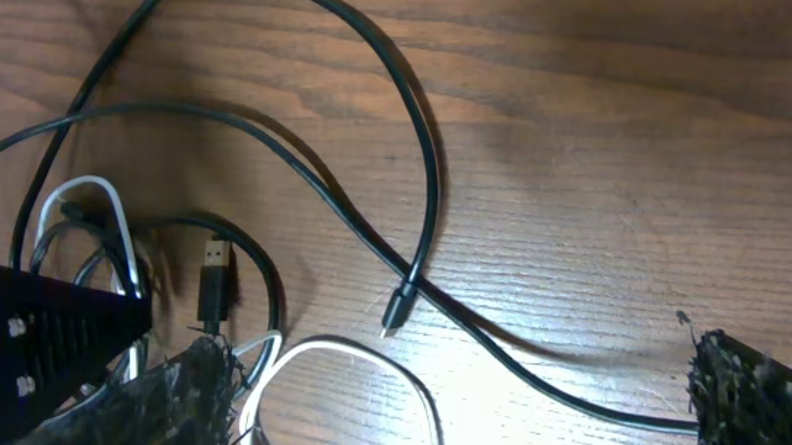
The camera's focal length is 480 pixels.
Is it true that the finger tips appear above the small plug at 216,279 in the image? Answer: No.
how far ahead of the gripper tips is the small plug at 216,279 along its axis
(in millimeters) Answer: Around 123mm to go.
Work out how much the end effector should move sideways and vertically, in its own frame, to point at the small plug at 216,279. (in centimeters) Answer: The gripper should go 11.5cm to the left and 5.6cm down.
